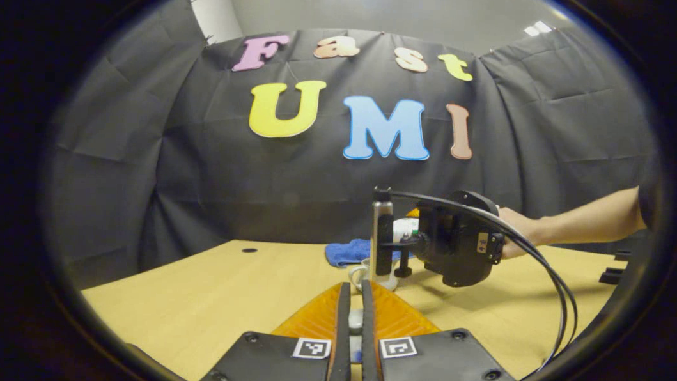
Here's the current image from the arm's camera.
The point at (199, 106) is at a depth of 0.776 m.
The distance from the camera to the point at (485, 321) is 0.185 m.
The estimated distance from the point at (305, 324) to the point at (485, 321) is 0.297 m.
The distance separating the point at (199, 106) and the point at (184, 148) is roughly 0.251 m.
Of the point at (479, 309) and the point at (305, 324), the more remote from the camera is the point at (479, 309).
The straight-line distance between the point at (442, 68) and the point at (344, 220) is 1.094 m.
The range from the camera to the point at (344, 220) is 0.816 m.
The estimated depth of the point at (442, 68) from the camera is 0.875 m.
